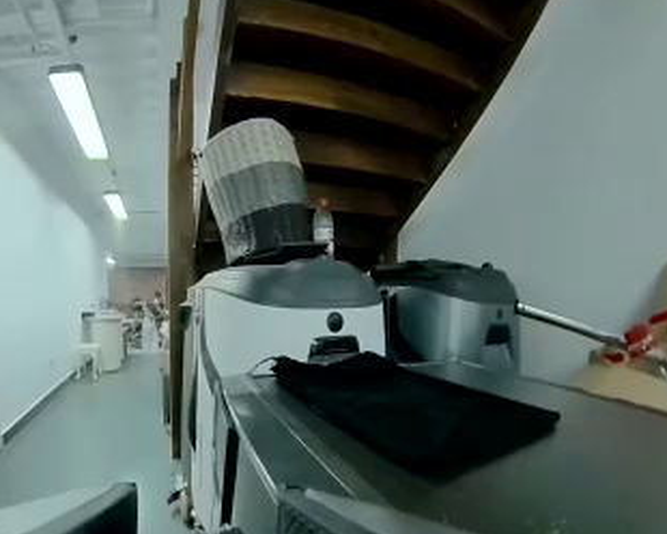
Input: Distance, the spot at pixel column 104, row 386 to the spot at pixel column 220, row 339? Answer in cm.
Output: 294
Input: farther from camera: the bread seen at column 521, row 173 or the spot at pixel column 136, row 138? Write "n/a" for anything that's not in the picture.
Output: n/a
